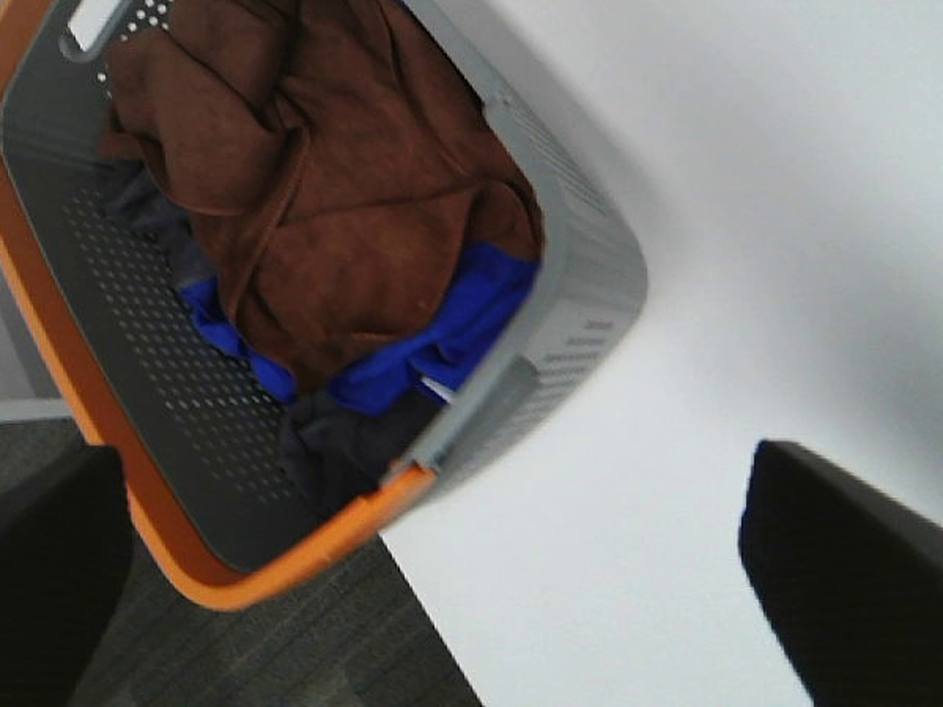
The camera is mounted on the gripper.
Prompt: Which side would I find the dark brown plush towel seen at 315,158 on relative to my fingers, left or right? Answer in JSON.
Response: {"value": "left"}

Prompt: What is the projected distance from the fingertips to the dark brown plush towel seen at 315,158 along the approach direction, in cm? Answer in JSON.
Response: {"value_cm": 38.7}

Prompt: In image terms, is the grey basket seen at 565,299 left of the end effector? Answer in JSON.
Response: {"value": false}

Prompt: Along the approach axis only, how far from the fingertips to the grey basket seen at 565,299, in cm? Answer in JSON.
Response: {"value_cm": 18.1}

